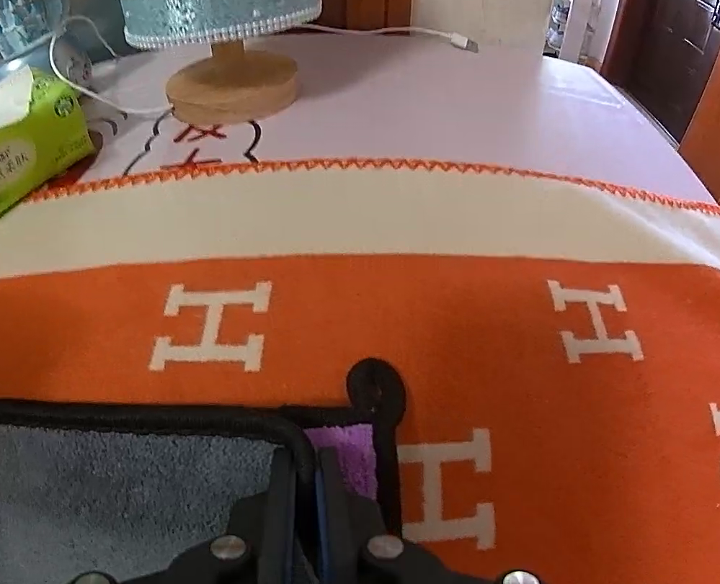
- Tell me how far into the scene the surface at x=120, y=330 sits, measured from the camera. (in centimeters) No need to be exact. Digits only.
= 17
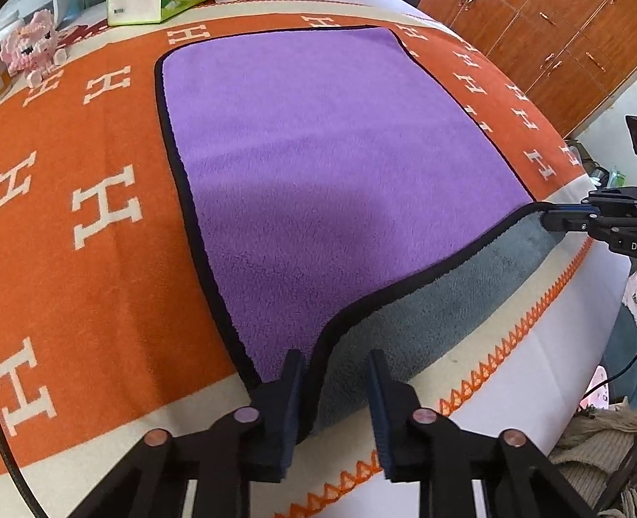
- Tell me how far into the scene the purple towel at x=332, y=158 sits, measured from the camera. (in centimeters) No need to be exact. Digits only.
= 19
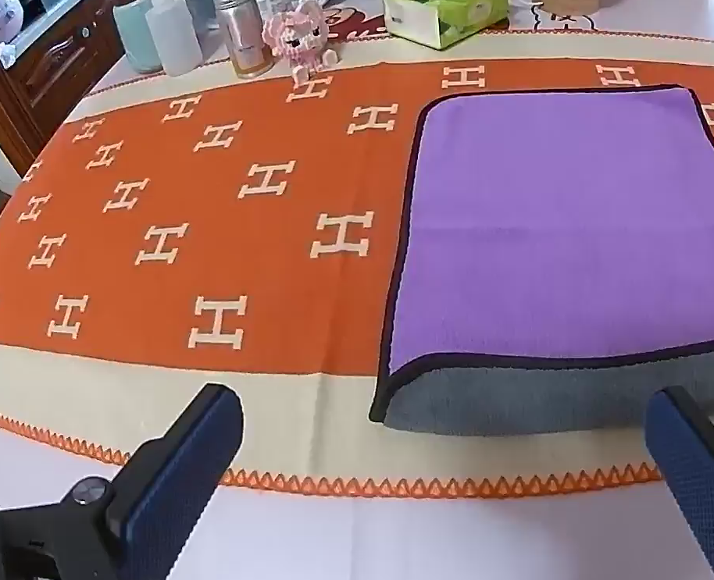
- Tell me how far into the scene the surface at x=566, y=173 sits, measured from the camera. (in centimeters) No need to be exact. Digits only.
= 36
